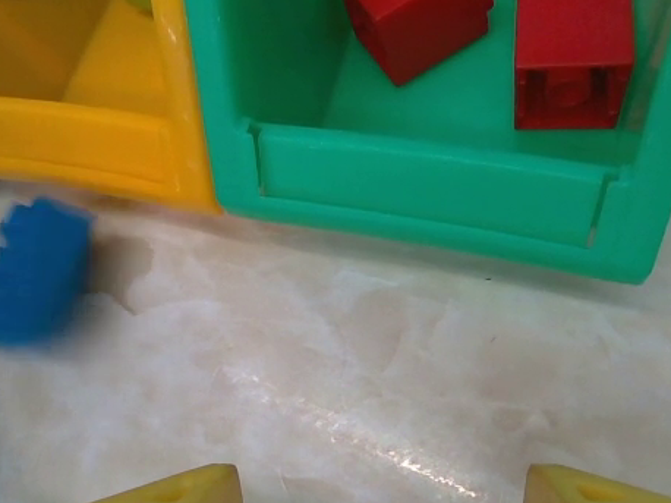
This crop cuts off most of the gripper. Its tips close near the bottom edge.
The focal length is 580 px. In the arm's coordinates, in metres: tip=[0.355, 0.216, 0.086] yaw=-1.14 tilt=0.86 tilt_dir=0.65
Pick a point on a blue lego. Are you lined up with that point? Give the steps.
Blue lego: at (35, 269)
Where the gripper would land if lowered vertically: (447, 498)
Error right in the picture: about -0.128 m
Error up in the picture: about 0.070 m
Picture right, in the arm's axes = (cos(yaw), sin(yaw)) = (cos(-1.14), sin(-1.14)) = (0.418, -0.909)
Picture up, in the arm's axes = (-sin(yaw), cos(yaw)) = (0.909, 0.418)
Move = error right * picture right + error up * picture up = -0.128 * (0.418, -0.909) + 0.070 * (0.909, 0.418) = (0.010, 0.146) m
Target = tip + move = (0.355, 0.216) + (0.010, 0.146) = (0.365, 0.362) m
Distance to move = sqrt(0.010^2 + 0.146^2) = 0.146 m
Lined up (within 0.02 m)? 0.146 >= 0.02, so no
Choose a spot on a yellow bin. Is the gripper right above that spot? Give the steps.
Yellow bin: at (46, 79)
Where the gripper would land if lowered vertically: (447, 498)
Error right in the picture: about -0.152 m
Error up in the picture: about 0.158 m
Picture right, in the arm's axes = (cos(yaw), sin(yaw)) = (cos(-1.14), sin(-1.14)) = (0.418, -0.909)
Picture up, in the arm's axes = (-sin(yaw), cos(yaw)) = (0.909, 0.418)
Move = error right * picture right + error up * picture up = -0.152 * (0.418, -0.909) + 0.158 * (0.909, 0.418) = (0.080, 0.204) m
Target = tip + move = (0.355, 0.216) + (0.080, 0.204) = (0.435, 0.420) m
Distance to move = sqrt(0.080^2 + 0.204^2) = 0.219 m
Lined up (within 0.02 m)? 0.219 >= 0.02, so no
